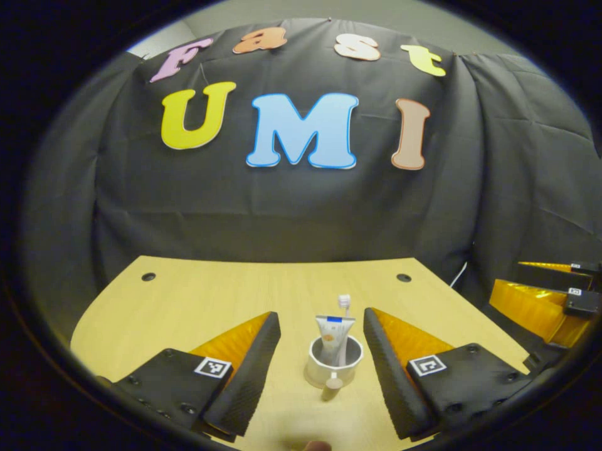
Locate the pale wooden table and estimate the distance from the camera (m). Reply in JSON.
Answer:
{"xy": [202, 300], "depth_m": 0.465}

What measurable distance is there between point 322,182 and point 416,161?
13.20 inches

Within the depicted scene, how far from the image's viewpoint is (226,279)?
581mm

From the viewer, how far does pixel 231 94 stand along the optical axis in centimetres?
51.7

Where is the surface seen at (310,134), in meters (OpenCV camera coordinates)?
(0.024, -0.327, 0.574)

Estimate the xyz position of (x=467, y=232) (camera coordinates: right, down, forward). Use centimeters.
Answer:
(67.9, 2.5, 61.7)

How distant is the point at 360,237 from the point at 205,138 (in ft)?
2.21

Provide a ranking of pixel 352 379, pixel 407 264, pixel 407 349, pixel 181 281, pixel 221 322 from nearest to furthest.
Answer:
1. pixel 407 349
2. pixel 352 379
3. pixel 221 322
4. pixel 181 281
5. pixel 407 264

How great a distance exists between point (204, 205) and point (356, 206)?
20.94 inches

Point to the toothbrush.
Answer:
(345, 302)

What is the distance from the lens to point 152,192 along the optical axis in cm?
61.7

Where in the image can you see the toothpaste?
(334, 335)

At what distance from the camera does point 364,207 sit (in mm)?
658

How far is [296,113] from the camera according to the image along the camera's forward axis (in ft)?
1.80

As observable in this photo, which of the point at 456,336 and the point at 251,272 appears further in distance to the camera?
the point at 251,272

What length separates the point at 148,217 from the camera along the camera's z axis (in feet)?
2.15

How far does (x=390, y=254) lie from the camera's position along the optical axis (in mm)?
715

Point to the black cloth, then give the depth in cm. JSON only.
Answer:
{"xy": [296, 213], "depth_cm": 66.8}

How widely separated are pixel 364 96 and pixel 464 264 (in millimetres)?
879

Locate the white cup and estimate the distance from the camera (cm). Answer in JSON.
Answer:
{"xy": [334, 371], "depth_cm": 20.8}

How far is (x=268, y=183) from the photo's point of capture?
24.88 inches

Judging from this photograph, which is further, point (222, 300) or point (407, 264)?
point (407, 264)
